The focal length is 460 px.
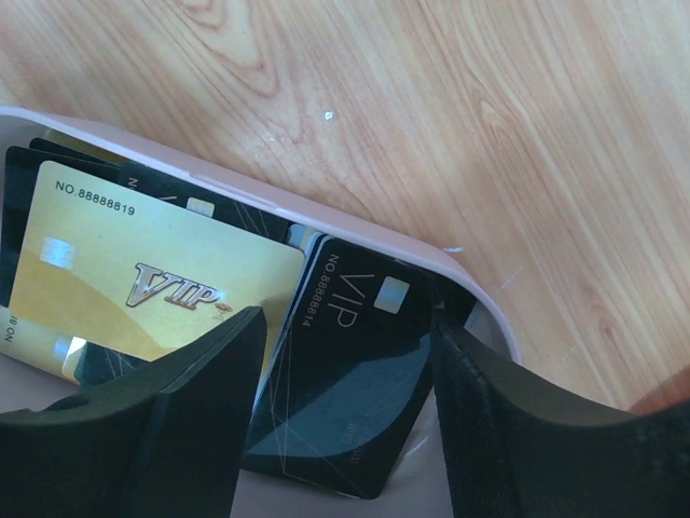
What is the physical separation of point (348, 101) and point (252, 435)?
4.66 inches

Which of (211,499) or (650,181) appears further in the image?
(650,181)

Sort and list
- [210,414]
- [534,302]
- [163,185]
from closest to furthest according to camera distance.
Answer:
[210,414] < [163,185] < [534,302]

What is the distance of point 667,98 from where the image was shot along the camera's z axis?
14.8 cm

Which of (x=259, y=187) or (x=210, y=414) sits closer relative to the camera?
(x=210, y=414)

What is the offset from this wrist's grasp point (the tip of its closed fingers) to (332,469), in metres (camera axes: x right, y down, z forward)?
(-0.004, 0.054, 0.011)

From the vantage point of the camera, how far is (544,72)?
0.151 meters

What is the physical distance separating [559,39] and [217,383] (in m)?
0.147

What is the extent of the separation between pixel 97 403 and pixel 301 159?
110 mm

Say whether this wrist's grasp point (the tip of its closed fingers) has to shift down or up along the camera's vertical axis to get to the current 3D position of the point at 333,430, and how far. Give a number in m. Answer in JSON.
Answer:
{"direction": "down", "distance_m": 0.039}

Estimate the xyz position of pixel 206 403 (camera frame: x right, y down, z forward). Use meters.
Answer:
(-0.028, 0.029, 0.096)

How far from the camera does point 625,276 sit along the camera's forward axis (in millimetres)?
160

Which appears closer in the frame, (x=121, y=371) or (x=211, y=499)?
(x=211, y=499)

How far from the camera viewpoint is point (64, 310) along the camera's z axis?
15.6 cm

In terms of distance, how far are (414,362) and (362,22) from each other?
114mm

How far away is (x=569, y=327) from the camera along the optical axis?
16.6 centimetres

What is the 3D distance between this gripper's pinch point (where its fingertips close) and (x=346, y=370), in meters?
0.018

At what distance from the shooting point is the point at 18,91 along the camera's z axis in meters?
0.171

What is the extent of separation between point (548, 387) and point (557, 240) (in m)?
0.091

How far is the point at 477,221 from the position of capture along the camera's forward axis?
0.532ft

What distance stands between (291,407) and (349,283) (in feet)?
0.155

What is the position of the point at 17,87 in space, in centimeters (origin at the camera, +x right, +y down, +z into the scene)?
(-11.9, -6.2, 17.1)

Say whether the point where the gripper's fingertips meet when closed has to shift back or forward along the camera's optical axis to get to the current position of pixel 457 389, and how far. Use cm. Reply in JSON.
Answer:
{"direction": "back", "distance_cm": 5.0}

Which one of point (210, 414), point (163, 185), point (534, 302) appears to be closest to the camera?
point (210, 414)

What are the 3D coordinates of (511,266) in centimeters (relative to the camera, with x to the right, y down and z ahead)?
(6.0, 0.2, 16.4)

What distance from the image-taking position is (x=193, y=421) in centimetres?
8.9

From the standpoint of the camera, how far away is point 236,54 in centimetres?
16.0
